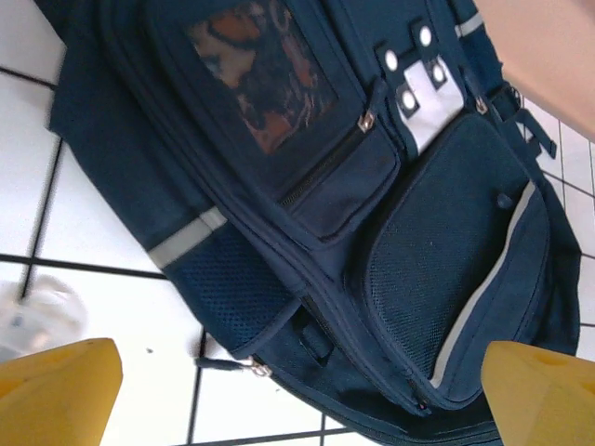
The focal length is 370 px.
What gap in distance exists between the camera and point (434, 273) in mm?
261

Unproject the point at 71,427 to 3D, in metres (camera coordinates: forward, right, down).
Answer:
(0.076, -0.047, 0.042)

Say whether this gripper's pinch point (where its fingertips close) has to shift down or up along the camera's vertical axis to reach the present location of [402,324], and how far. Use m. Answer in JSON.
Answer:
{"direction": "down", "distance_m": 0.030}

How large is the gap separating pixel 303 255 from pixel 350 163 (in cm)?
7.1

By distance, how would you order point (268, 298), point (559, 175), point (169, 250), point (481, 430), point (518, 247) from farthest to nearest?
point (559, 175) → point (518, 247) → point (481, 430) → point (268, 298) → point (169, 250)

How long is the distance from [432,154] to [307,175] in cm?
12.1

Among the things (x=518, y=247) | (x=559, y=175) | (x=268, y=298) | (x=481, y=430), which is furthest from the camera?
(x=559, y=175)

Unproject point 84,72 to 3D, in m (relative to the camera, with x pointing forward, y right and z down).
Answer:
(0.182, -0.105, -0.076)

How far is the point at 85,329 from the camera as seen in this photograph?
20.2cm

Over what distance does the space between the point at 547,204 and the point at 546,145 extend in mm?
177

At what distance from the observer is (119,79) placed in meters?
0.186

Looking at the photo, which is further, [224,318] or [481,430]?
[481,430]

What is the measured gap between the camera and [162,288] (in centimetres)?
22.7

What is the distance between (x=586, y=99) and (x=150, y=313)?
0.665m

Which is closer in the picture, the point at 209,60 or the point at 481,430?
the point at 209,60

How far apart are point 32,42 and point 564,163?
64.4 cm

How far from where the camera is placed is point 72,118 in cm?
18.3

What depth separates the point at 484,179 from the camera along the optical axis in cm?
31.8

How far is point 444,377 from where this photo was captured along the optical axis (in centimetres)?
24.9

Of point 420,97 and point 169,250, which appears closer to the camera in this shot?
point 169,250

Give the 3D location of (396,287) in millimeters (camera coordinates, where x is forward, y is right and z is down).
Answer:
(237, 65, 40)

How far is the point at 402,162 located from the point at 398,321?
0.116m

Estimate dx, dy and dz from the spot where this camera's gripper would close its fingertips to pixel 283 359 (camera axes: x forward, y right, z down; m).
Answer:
(0.137, -0.009, 0.050)

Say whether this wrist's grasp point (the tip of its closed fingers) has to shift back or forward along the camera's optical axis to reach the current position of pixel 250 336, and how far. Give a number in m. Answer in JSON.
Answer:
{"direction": "forward", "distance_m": 0.113}

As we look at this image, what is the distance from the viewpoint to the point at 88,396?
8.2 cm

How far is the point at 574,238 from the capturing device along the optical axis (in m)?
0.372

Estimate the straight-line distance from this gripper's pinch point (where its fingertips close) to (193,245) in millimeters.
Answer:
119
